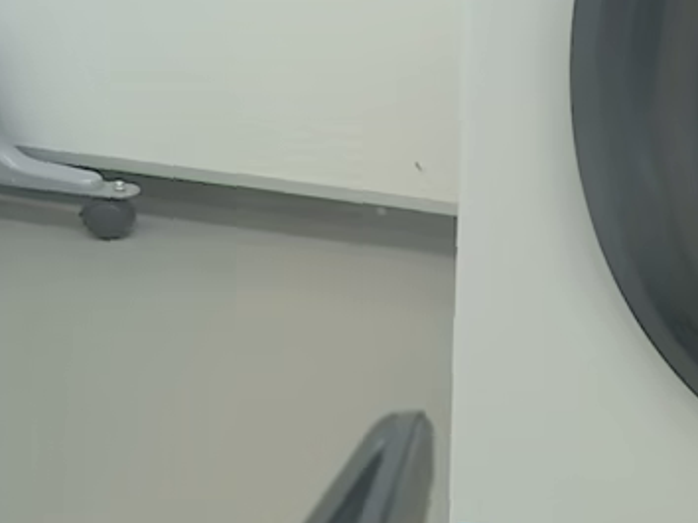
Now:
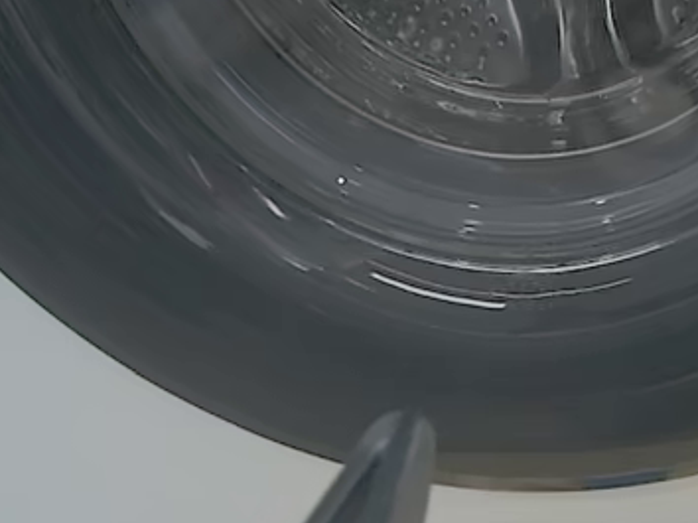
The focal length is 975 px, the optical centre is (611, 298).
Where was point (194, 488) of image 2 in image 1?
[647, 485]
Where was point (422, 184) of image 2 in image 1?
out of view
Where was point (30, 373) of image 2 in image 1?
[564, 373]
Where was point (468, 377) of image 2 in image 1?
out of view
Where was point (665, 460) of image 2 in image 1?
out of view
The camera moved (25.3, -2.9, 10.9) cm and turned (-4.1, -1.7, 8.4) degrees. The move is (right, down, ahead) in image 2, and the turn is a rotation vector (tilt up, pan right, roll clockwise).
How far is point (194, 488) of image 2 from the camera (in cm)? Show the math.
Same point in image 1: (647, 485)
Lens distortion: small
With the camera's turn undone = (647, 485) rotated by (4.1, 1.7, -8.4) degrees = (697, 405)
Shift in x = 697 - 194 = 503 px
Pixels from centre = 697 - 611 = 86 px
Depth = (focal length * move right - pixels from centre * move ahead) / shift = (975 * 25.3 - 86 * 10.9) / 503 = (24667.5 - 937.4) / 503 = 23730.1 / 503 = 47.2 cm
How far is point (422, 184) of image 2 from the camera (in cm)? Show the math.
Same point in image 1: out of view, so can't triangulate
Depth by eye: about 41.3 cm
